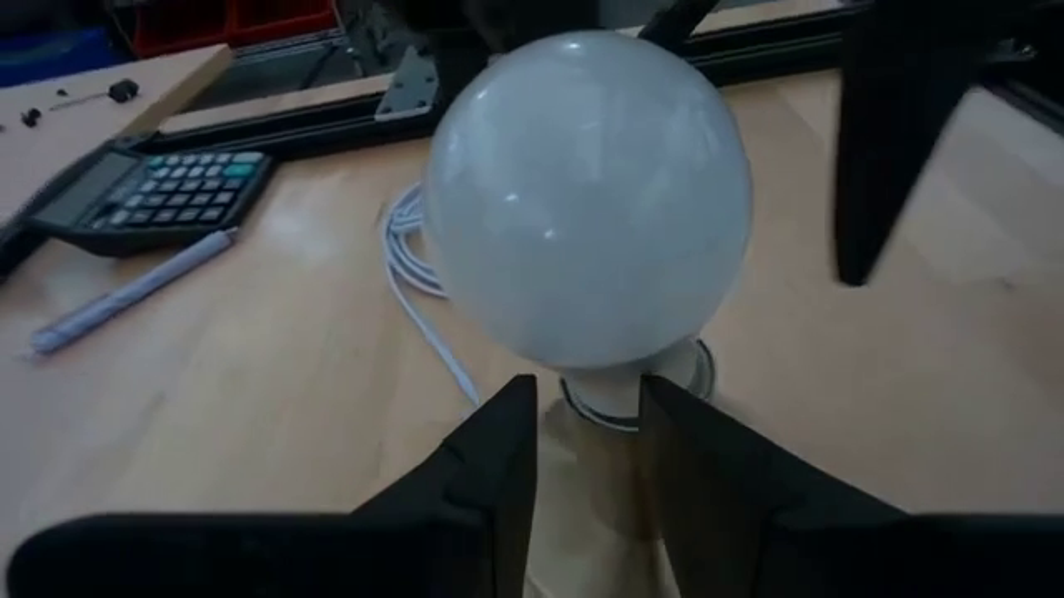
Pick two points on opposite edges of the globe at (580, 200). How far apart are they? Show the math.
True span: about 5.4 cm
Opposite edges: (423, 200), (750, 200)
Apparent span = 750 - 423 = 327 px
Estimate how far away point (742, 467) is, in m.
0.067
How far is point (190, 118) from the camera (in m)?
0.595
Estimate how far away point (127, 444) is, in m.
0.258
